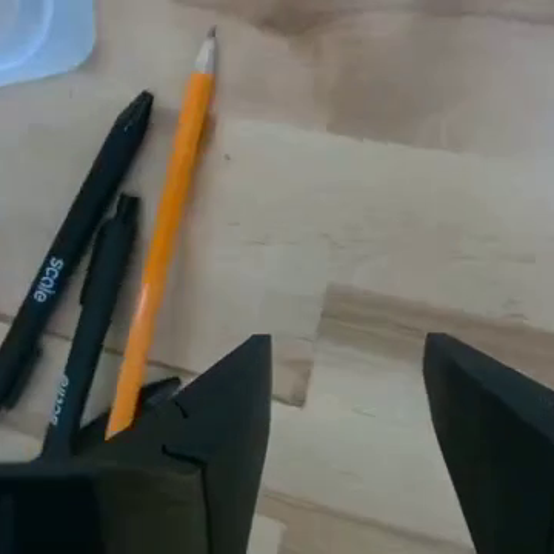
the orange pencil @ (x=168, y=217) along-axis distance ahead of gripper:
59 mm
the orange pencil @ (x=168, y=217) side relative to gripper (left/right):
Left
